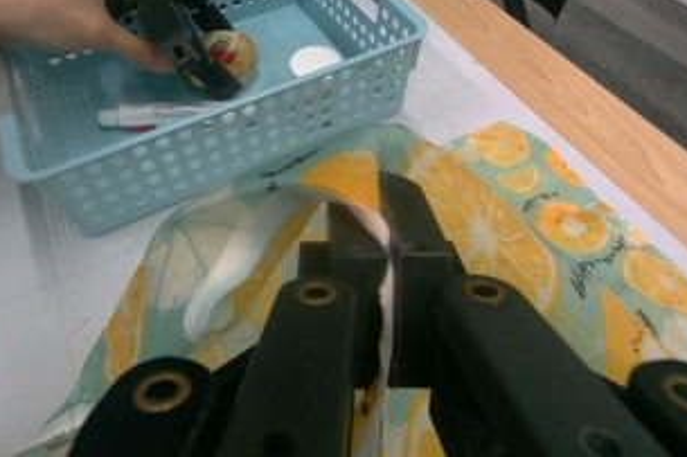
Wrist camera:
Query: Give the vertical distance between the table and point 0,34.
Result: 108 mm
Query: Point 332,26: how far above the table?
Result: 26 mm
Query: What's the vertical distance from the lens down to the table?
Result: 303 mm
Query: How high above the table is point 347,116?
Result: 36 mm
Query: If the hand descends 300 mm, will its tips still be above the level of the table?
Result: no
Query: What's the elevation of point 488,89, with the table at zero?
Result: 15 mm
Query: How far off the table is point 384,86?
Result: 55 mm
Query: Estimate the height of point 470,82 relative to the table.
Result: 15 mm
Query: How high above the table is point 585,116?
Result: 0 mm
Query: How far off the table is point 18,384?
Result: 0 mm
